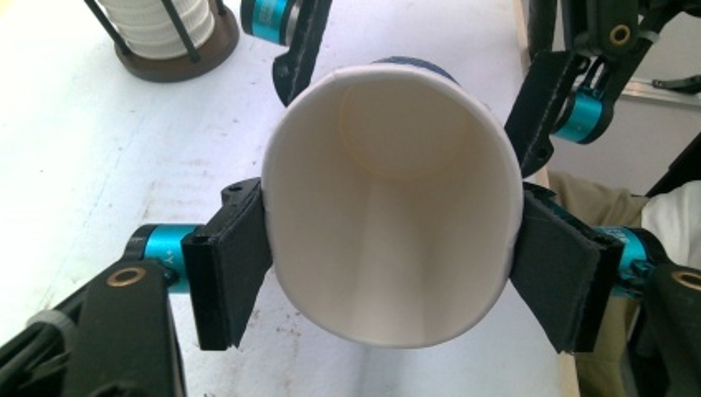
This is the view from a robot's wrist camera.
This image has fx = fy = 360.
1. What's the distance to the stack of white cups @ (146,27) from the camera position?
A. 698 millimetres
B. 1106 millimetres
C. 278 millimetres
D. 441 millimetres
C
